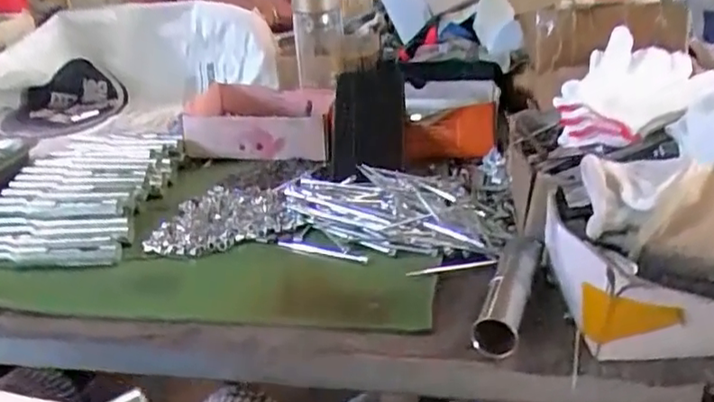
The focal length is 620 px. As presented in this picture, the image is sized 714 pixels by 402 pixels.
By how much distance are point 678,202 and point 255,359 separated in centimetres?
29.4

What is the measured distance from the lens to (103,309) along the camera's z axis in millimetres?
468

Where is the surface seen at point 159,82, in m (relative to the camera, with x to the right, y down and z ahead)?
(-0.334, -0.200, 1.043)

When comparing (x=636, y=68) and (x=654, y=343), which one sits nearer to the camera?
(x=654, y=343)

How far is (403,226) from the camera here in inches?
20.36

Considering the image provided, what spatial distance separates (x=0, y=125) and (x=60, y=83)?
0.348 feet

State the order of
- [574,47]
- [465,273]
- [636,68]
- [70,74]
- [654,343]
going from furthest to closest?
[70,74], [574,47], [636,68], [465,273], [654,343]

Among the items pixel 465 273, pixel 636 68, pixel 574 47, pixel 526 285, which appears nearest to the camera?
pixel 526 285

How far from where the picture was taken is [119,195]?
1.903 feet

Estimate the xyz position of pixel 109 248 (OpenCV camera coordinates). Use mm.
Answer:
(-206, 39, 515)

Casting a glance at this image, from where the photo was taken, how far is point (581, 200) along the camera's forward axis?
42.6cm

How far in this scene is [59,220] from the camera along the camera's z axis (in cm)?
55.1

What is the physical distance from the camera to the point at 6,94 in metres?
0.932

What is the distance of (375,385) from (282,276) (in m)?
0.116

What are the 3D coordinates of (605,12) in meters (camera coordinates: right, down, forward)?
(0.237, -0.180, 0.590)

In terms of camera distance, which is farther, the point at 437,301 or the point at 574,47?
the point at 574,47

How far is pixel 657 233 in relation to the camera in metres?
0.370

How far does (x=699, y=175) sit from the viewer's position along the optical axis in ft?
1.206

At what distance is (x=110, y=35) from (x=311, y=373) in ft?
2.802

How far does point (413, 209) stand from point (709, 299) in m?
0.248

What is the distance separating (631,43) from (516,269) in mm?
261

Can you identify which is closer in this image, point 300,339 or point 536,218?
point 300,339

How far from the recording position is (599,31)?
1.949 feet
